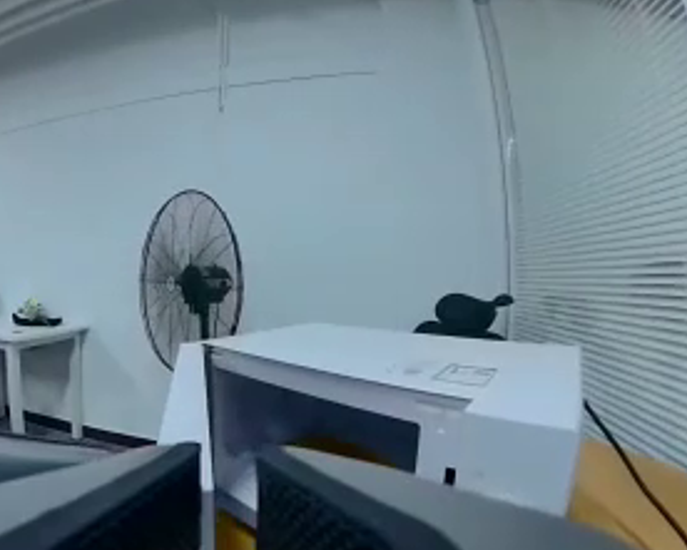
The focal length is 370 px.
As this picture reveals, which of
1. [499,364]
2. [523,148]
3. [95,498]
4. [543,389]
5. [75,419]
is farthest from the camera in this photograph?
[75,419]

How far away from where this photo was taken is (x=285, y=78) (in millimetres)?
1871

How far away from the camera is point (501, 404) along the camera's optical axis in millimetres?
281

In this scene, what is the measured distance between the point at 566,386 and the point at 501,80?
1712mm

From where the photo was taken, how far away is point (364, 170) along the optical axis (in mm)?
1857

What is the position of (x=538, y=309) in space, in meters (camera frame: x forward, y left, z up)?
(1.419, -0.738, -0.132)

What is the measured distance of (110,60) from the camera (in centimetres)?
184.6

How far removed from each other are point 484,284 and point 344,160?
891mm

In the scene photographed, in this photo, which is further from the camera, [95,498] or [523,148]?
[523,148]

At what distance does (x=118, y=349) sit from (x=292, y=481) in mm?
2199

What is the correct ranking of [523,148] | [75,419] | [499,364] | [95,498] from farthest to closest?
[75,419]
[523,148]
[499,364]
[95,498]

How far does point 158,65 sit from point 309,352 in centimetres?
220.4

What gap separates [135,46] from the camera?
1.851 m

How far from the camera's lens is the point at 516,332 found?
1594 millimetres

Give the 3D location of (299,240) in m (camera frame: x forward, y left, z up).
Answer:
(1.856, 0.211, 0.172)

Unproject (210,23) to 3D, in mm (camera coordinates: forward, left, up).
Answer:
(1864, 719, 1511)

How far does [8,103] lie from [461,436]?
3185 mm

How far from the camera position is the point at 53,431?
1.819 m

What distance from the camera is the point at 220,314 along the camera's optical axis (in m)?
1.568

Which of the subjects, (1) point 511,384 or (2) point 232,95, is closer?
(1) point 511,384

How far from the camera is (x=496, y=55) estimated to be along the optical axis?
1.622 meters

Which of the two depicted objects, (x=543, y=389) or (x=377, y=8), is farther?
(x=377, y=8)

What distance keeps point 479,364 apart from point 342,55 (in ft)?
6.377
